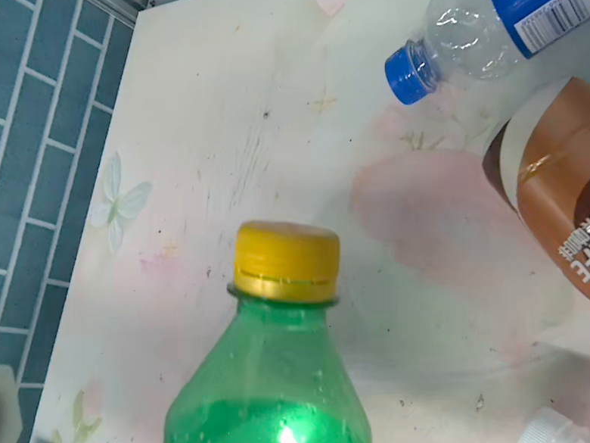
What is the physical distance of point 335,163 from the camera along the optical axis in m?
0.380

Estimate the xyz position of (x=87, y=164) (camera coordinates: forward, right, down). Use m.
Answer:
(0.669, -0.262, -0.062)

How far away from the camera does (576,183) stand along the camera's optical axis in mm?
208

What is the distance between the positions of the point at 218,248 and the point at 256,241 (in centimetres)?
28.9

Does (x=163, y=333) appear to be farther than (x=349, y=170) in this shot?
Yes

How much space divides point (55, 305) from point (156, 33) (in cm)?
33.5

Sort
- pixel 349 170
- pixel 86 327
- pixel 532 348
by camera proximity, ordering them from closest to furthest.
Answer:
pixel 532 348, pixel 349 170, pixel 86 327

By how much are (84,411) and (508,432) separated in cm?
43.5

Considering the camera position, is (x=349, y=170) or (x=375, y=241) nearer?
(x=375, y=241)

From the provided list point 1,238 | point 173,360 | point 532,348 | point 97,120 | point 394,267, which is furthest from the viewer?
point 97,120

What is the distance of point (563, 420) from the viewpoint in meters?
0.212

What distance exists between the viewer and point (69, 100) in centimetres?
65.0

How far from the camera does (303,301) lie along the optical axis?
0.160 meters

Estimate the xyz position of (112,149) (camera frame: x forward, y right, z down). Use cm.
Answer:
(61.3, -21.1, -7.3)

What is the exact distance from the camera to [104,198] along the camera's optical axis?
1.969ft

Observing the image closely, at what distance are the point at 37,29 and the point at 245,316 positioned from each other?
1.903ft

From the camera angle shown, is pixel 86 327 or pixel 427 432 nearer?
pixel 427 432

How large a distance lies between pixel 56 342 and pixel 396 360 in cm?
45.2

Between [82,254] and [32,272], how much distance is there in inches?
3.19

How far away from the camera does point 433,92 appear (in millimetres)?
340

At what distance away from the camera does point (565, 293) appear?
0.255 meters

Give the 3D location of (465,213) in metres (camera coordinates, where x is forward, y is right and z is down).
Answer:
(0.303, 0.102, -0.003)

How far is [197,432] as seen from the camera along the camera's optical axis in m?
0.151
